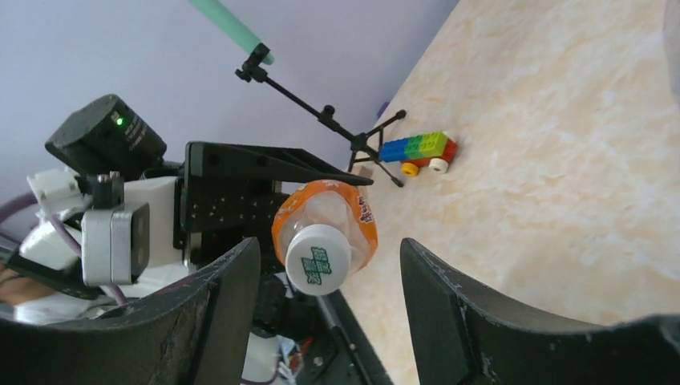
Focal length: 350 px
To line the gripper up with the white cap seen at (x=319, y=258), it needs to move 5 mm to the left.
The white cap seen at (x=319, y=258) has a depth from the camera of 154 mm.
